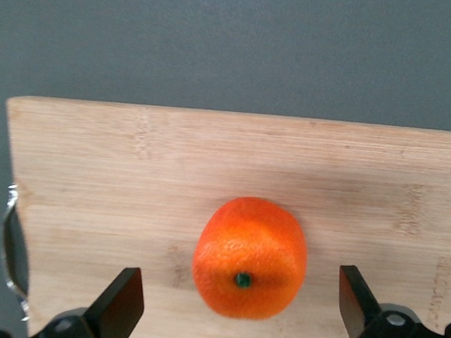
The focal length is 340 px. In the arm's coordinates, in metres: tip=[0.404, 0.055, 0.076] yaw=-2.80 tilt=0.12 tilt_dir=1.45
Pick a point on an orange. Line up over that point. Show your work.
Orange: at (249, 256)
Spot straight below the gripper: (245, 272)
Gap right in the image: about 0.003 m
Gap up in the image: about 0.008 m
Image right, in the arm's axes = (cos(yaw), sin(yaw)) = (cos(-2.80), sin(-2.80)) = (-0.942, -0.335)
Image up, in the arm's axes = (-sin(yaw), cos(yaw)) = (0.335, -0.942)
Move = gap right * image right + gap up * image up = 0.003 * (-0.942, -0.335) + 0.008 * (0.335, -0.942) = (0.000, -0.009) m
New position = tip + move = (0.404, 0.055) + (0.000, -0.009) = (0.404, 0.046) m
Distance to move = sqrt(0.000^2 + (-0.009)^2) = 0.009 m
Lined up already (within 0.02 m)? 0.009 < 0.02, so yes
